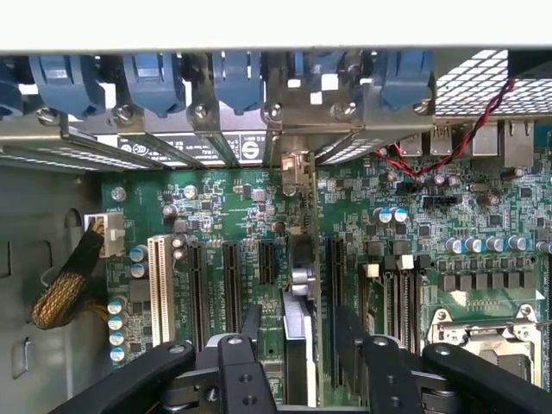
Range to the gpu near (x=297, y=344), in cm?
13.9 centimetres
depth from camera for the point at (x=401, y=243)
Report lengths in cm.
20.2 centimetres
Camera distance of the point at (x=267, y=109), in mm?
92 millimetres
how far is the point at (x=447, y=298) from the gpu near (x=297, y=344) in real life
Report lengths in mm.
121 millimetres
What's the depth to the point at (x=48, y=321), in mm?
135 millimetres
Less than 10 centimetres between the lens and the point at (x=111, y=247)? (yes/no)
No
